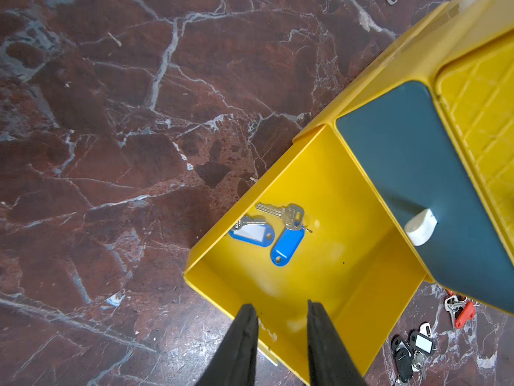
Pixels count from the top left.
What distance separates the key at [290, 213] from the camera? Reply in plain English.
The picture puts the key at [290, 213] at a depth of 233 millimetres.
How far laterally do the gripper fingers have to travel to be aligned with the key at [290, 213]? Reply in plain English.
Relative to the jaws, the side-to-side position of the key at [290, 213] is 10 millimetres to the right.
tool tip to the blue tag at [290, 239], distance please
Reply in plain English.
The gap from the gripper tips to the blue tag at [290, 239] is around 137 millimetres.
